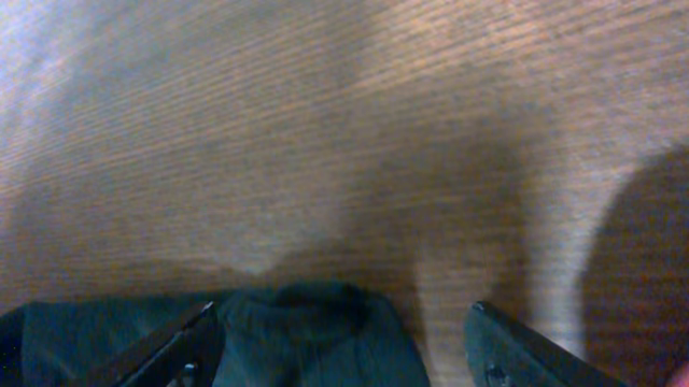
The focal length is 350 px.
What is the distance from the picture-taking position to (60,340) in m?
0.159

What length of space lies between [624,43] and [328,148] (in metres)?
0.083

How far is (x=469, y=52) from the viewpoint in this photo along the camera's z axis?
98 millimetres

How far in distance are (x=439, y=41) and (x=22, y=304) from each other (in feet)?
0.797

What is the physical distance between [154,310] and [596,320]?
150mm

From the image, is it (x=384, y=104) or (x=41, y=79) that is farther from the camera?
(x=41, y=79)

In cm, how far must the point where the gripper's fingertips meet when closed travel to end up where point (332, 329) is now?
1.6

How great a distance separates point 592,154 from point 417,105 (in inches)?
1.85

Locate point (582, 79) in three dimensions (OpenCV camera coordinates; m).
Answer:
(0.061, -0.029, 0.088)

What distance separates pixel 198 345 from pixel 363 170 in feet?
0.217

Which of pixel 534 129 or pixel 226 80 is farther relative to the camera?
pixel 226 80

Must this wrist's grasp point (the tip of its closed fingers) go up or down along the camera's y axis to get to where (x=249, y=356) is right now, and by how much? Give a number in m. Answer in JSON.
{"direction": "down", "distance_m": 0.019}

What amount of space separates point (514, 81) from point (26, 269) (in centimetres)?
24.5

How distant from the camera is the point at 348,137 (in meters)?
0.113

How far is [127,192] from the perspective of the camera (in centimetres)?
15.4

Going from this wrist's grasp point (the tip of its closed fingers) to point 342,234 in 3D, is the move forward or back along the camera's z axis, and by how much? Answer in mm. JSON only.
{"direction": "forward", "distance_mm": 19}

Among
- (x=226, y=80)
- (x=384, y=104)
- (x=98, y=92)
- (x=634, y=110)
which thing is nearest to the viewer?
(x=634, y=110)

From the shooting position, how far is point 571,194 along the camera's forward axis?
89 millimetres

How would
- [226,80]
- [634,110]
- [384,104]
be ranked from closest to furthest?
[634,110] < [384,104] < [226,80]

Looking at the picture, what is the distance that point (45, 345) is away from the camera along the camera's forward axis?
16.2 cm

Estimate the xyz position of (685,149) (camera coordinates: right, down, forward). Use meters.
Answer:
(0.080, -0.010, 0.080)

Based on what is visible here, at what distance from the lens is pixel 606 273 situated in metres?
0.086

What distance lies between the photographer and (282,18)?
12.2 centimetres

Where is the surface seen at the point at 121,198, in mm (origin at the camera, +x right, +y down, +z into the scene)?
(-99, 3, 156)

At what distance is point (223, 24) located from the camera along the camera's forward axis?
132mm

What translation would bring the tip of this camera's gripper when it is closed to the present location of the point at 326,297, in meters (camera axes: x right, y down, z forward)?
(-0.005, -0.001, 0.018)

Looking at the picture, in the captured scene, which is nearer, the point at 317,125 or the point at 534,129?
the point at 534,129
